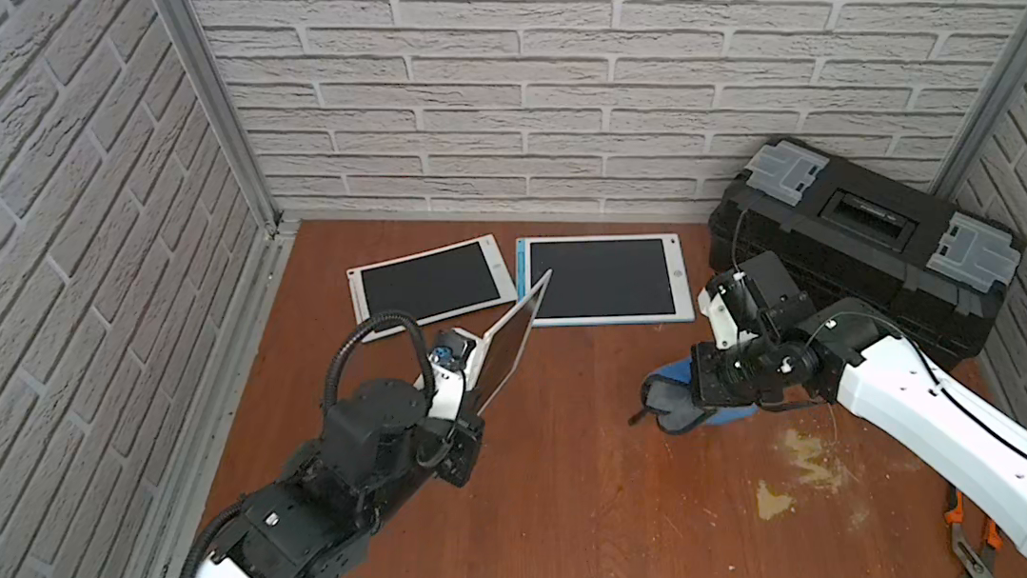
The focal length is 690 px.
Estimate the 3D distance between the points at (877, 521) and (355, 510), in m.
0.691
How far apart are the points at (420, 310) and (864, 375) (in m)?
0.721
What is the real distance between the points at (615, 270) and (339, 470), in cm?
70.0
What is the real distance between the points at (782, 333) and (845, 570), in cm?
44.0
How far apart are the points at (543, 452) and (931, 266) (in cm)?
58.6
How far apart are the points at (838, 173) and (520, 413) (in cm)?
60.3
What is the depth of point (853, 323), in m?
0.577
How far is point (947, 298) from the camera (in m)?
0.914
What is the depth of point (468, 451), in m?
0.632
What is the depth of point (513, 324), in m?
0.764
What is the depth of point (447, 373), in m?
0.599
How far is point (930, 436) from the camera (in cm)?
50.9
